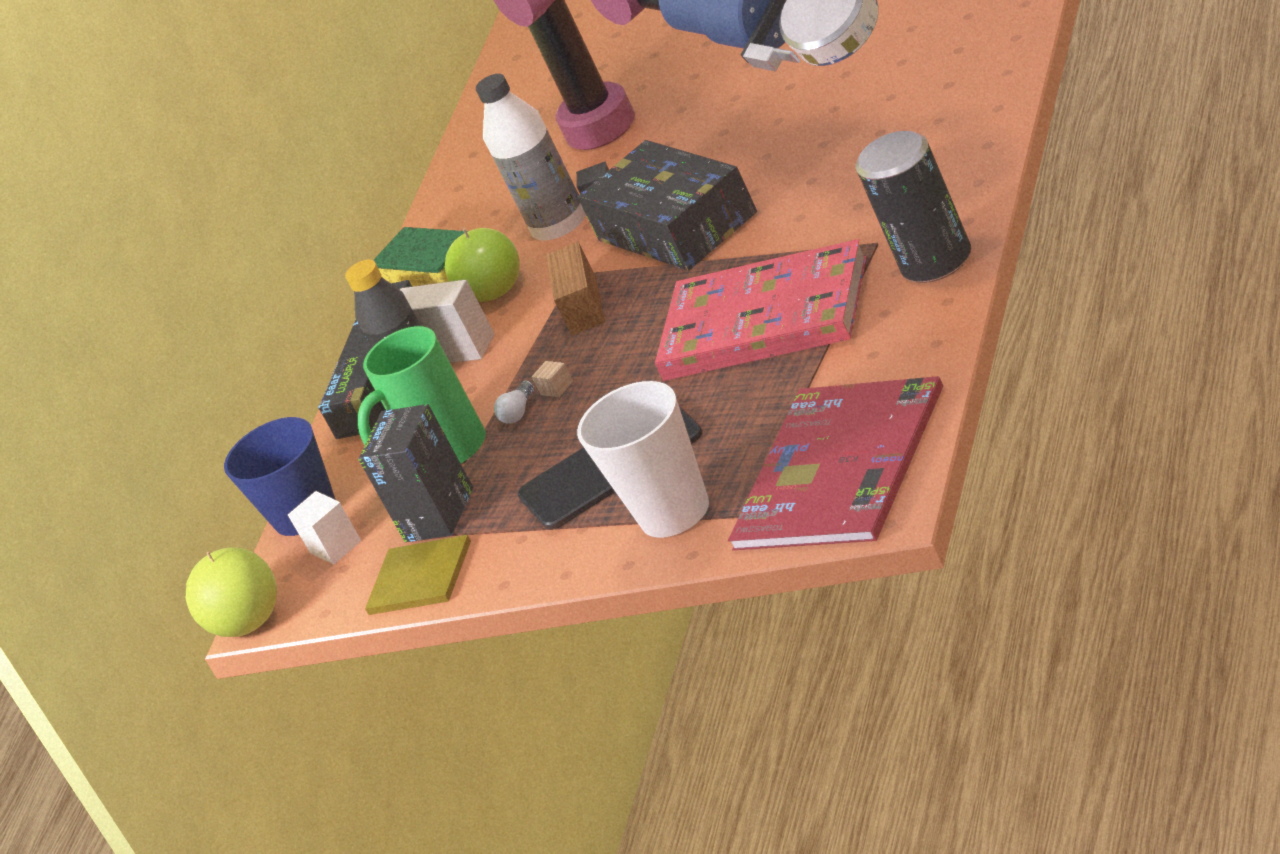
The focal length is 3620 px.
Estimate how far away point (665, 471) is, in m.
2.955
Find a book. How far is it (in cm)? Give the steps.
Location: (761, 310)
Opposite edges: (663, 333), (860, 287)
Apparent size = √((860 - 663)² + (333 - 287)²) = 202 px
Physical size ≈ 18.1 cm
Distance = focal length × physical size / apparent size = 3620 × 18.1 / 202 = 324.4 cm
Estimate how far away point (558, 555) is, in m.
3.044
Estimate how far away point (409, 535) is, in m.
3.137
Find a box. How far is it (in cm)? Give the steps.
Location: (416, 473)
Opposite edges: (382, 411), (449, 535)
Apparent size = √((449 - 382)² + (535 - 411)²) = 141 px
Physical size ≈ 12.2 cm
Distance = focal length × physical size / apparent size = 3620 × 12.2 / 141 = 313.2 cm
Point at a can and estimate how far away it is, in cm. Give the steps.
Location: (913, 206)
Opposite edges: (883, 136), (944, 277)
Apparent size = √((944 - 883)² + (277 - 136)²) = 154 px
Physical size ≈ 13.3 cm
Distance = focal length × physical size / apparent size = 3620 × 13.3 / 154 = 312.6 cm
